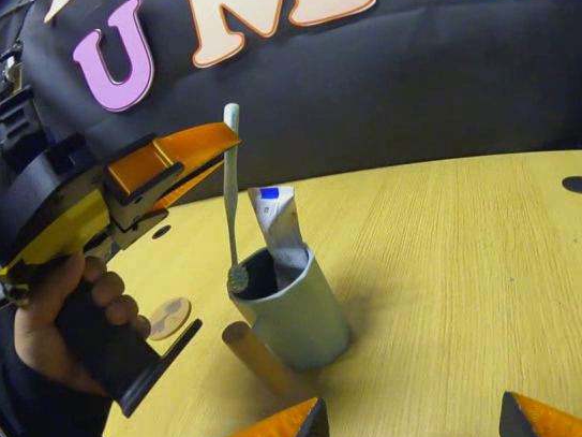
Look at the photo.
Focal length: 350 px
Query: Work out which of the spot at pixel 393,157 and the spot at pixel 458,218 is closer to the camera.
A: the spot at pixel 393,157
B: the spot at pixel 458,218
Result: B: the spot at pixel 458,218
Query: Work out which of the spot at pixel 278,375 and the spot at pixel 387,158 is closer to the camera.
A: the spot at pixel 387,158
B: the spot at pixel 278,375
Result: B: the spot at pixel 278,375
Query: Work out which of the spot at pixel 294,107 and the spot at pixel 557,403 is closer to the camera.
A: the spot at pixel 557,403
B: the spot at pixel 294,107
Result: A: the spot at pixel 557,403
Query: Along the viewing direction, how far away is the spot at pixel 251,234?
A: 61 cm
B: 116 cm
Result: A: 61 cm
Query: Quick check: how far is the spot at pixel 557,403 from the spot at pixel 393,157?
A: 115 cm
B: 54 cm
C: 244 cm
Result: B: 54 cm
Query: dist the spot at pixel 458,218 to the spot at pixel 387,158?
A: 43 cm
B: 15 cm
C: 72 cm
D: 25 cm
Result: D: 25 cm
